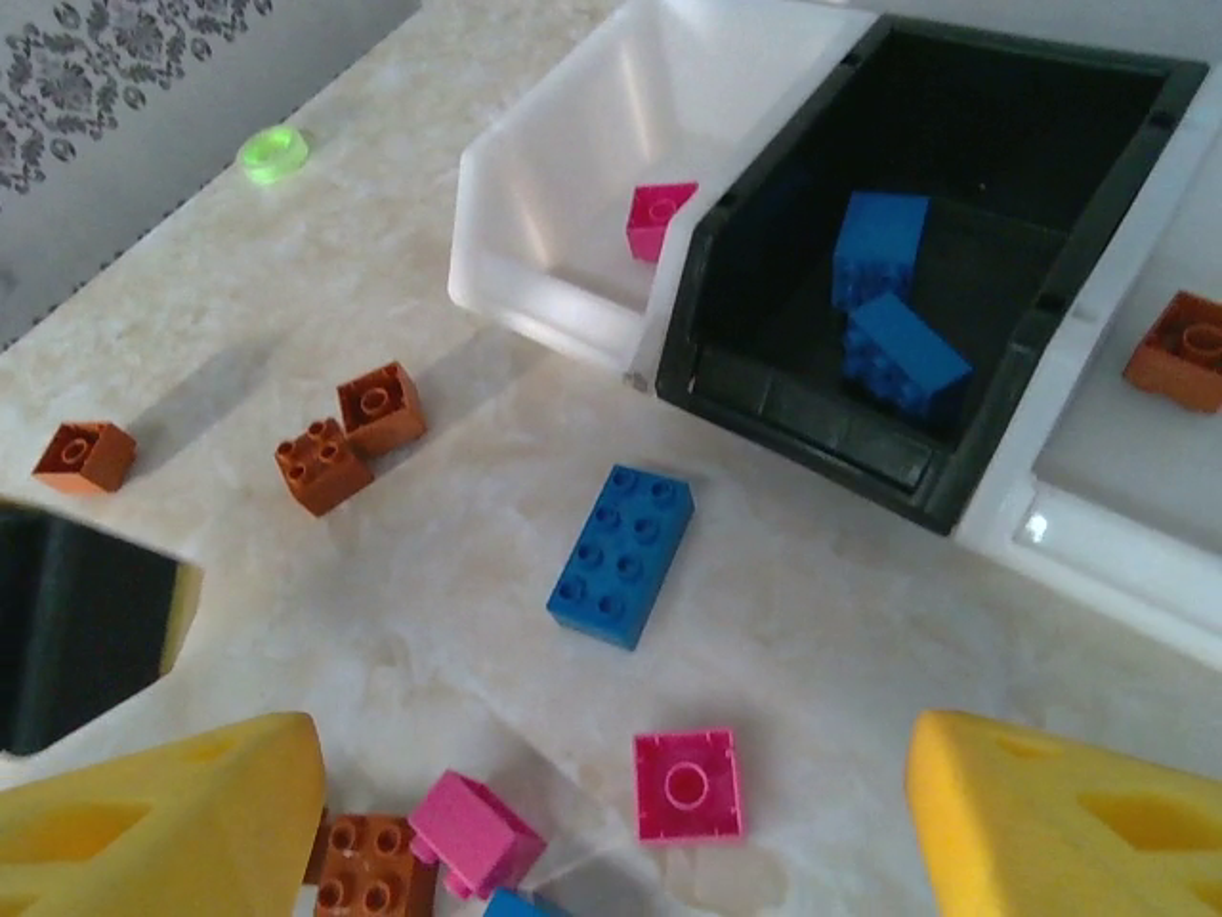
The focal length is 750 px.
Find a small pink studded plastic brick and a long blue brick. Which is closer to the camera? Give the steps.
Small pink studded plastic brick: pixel (690, 801), depth ≈ 22.5 cm
Long blue brick: pixel (608, 587), depth ≈ 26.9 cm
Compare the depths: 22.5 < 26.9
Answer: small pink studded plastic brick
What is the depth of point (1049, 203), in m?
0.317
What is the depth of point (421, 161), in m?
0.469
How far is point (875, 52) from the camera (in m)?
0.298
